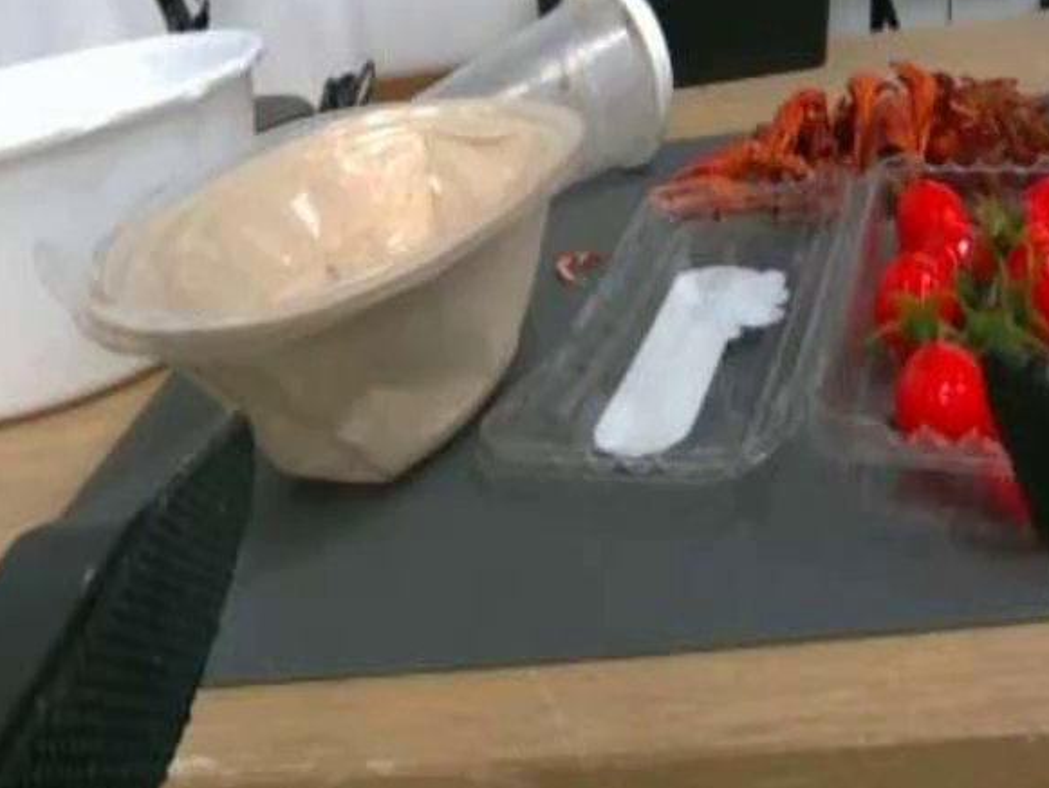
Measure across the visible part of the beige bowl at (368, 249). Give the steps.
True span ~ 12.7 cm
Opposite edges: (245, 162), (514, 352)
Span in pixels = sqrt((514 - 245)**2 + (352 - 162)**2) = 329 px
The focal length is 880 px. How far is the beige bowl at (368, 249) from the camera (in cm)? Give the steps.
Distance = focal length * true span / span in pixels = 880 * 12.7 / 329 = 34.0 cm
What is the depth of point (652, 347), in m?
0.335
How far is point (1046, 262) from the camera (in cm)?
29.2
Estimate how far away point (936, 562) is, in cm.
22.3
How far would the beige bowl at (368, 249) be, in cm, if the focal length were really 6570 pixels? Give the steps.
Distance = focal length * true span / span in pixels = 6570 * 12.7 / 329 = 253.6 cm
